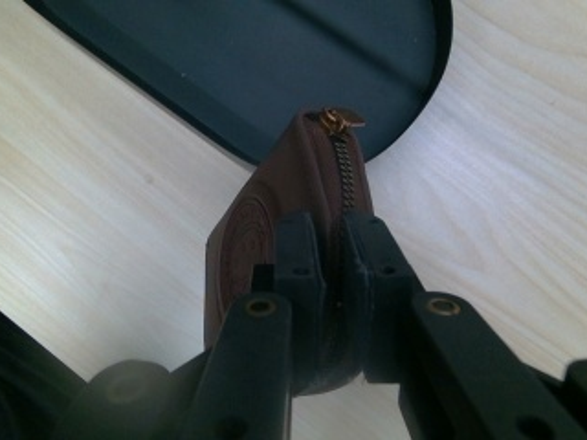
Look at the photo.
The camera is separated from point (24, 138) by 27.1 cm.
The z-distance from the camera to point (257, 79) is 24.5 cm.
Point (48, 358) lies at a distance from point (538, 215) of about 38.7 cm.
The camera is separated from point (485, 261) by 24.4 cm.
